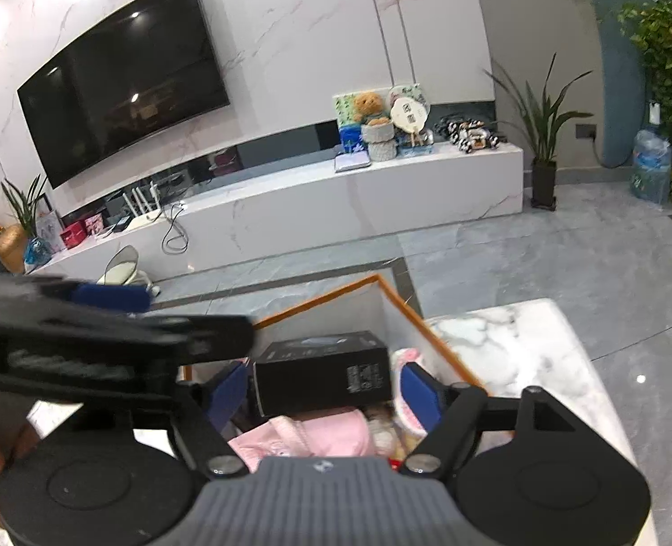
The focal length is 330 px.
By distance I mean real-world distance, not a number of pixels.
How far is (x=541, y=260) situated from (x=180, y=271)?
1626mm

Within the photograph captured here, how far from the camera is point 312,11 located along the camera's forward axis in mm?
1145

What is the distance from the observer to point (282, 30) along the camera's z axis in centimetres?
119.3

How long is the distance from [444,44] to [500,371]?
148.3cm

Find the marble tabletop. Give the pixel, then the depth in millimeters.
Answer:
(511, 345), 370 millimeters

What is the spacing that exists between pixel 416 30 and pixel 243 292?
4.568 ft

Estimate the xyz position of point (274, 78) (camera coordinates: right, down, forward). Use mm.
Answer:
(-269, -881, 1321)

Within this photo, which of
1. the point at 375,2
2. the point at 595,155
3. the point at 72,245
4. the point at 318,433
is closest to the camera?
the point at 318,433

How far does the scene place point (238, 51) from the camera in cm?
123.3

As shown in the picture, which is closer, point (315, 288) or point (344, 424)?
point (344, 424)

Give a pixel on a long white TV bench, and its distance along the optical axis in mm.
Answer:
[331,200], 1391 mm

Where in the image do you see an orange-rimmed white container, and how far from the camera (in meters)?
(327, 299), 0.335 meters

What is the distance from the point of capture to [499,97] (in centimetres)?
135.3

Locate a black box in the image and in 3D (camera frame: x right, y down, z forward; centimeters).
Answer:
[327, 372], at (-0.6, 7.2, 23.7)

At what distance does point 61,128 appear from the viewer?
1.225m

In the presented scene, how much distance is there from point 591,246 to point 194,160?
187.0 cm

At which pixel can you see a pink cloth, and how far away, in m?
(327, 434), 0.216 m

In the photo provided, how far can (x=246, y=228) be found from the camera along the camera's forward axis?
1456 mm

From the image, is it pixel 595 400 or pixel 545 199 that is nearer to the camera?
pixel 595 400

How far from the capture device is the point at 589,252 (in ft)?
3.506

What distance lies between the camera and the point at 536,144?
1.341 m

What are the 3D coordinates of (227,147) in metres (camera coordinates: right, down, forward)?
(-0.522, -0.616, 1.508)
